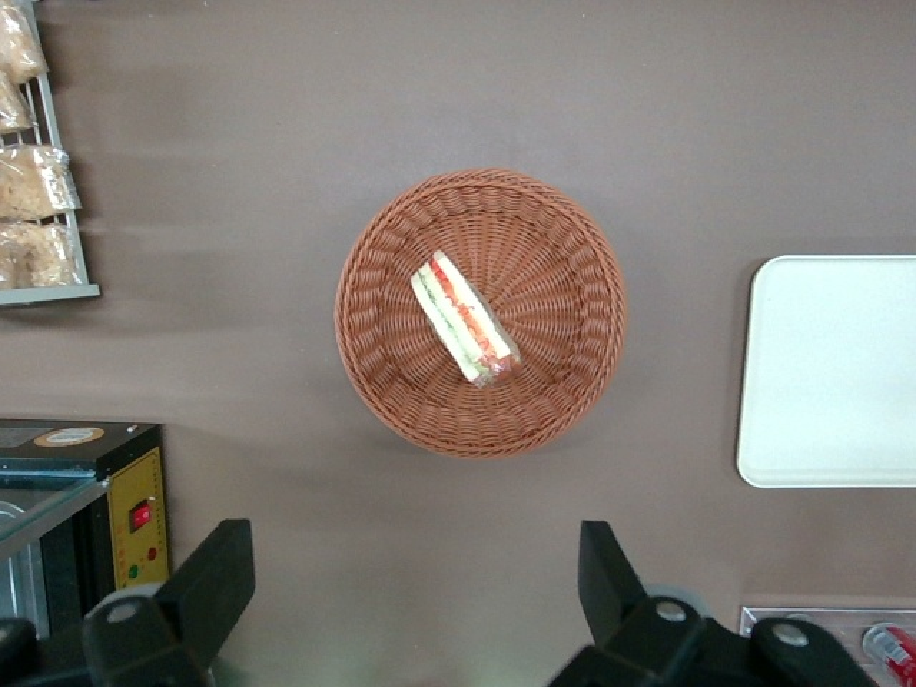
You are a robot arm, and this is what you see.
EE-frame delta to the sandwich at (464,319) (cm) = right by 1.7, up by 2.2 and forward by 36.3
